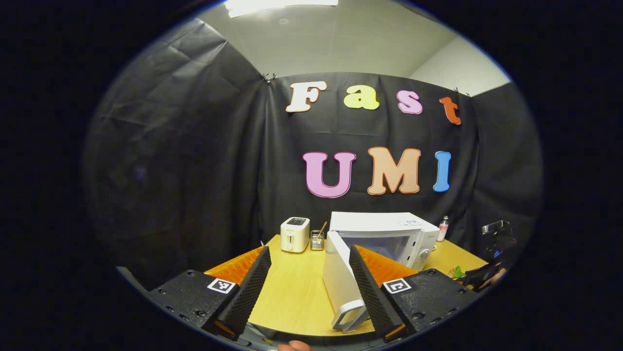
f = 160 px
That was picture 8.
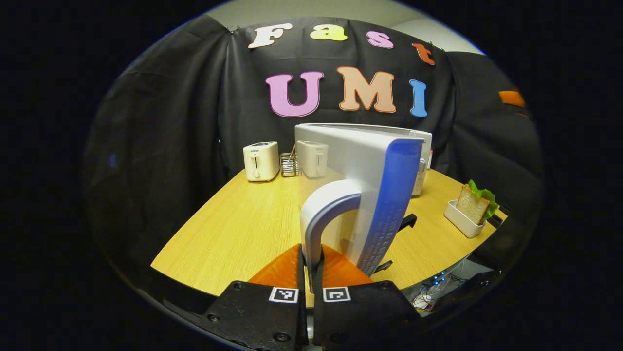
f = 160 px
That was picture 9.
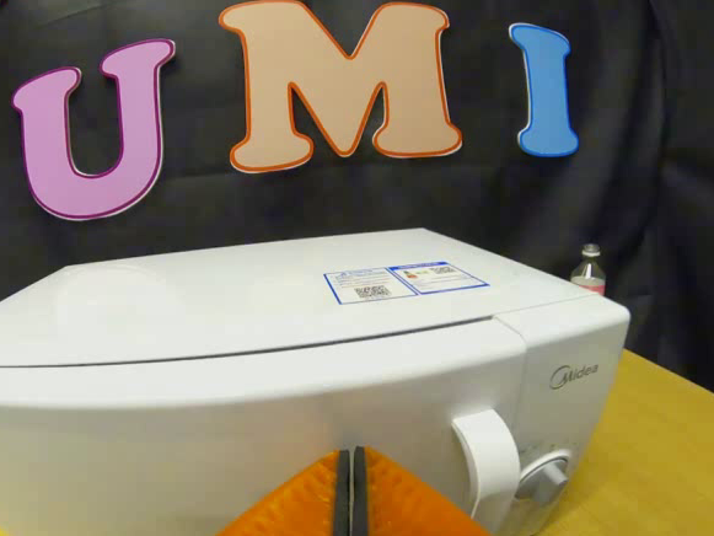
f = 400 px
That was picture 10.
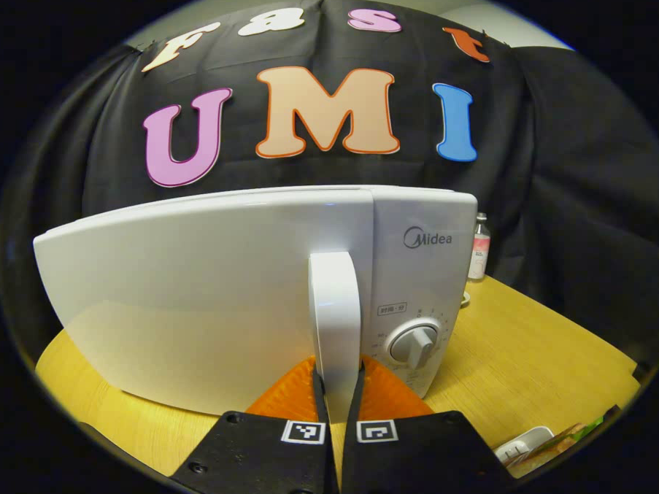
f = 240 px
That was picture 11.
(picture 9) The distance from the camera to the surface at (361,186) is nine centimetres.
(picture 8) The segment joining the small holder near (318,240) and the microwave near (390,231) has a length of forty-one centimetres.
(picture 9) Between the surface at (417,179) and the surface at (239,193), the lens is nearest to the surface at (417,179).
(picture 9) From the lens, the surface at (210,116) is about sixty centimetres away.
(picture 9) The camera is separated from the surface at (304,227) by nine centimetres.
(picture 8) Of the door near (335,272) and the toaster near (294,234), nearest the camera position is the door.
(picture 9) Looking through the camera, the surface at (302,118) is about seventy-two centimetres away.
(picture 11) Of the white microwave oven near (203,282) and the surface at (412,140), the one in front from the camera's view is the white microwave oven near (203,282).
